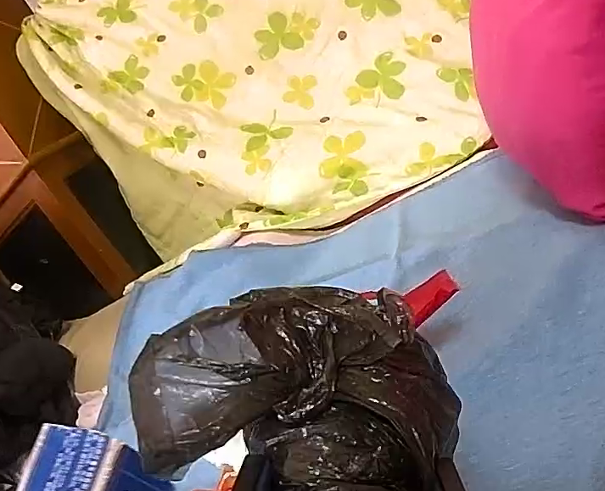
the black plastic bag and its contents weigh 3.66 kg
Query: Give the depth of the point at (x=424, y=159) relative to the camera. Use cm. No need to be exact.
Result: 85 cm from the camera.
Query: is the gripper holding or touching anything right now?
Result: It seems to have the black plastic bag between its jaws at the bottom of the photo.
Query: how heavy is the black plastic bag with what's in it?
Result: 3.66 kg
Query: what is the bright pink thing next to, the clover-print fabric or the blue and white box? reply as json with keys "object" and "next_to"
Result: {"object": "bright pink thing", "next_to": "clover-print fabric"}
Query: Now determine: the point at (x=568, y=188) or the knotted black plastic bag at pixel (x=323, y=412), which is farther from the camera?
Result: Looks like the point at (x=568, y=188).
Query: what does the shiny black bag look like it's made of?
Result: It looks like it's made of thin plastic.
